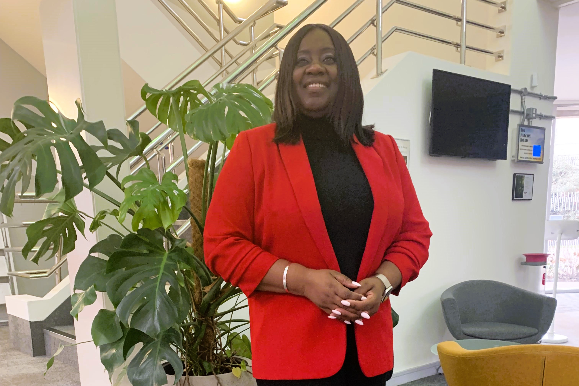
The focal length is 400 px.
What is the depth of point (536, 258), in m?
3.637
